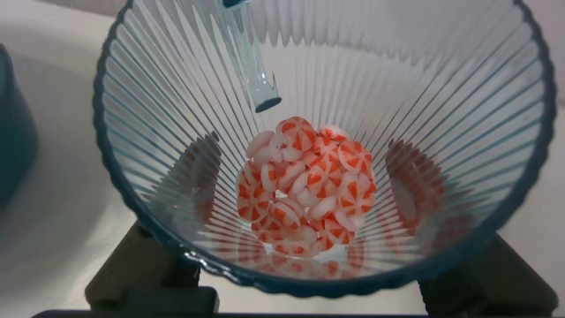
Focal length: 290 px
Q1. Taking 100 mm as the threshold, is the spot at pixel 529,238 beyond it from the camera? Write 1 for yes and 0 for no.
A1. 1

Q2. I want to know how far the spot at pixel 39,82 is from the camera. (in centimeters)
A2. roughly 25.1 cm

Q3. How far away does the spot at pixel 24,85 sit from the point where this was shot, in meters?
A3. roughly 0.249 m

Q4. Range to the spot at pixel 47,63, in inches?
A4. roughly 10.2 in

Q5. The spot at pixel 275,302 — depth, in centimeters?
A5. roughly 20.8 cm

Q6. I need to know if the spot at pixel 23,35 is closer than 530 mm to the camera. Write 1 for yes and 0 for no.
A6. 1

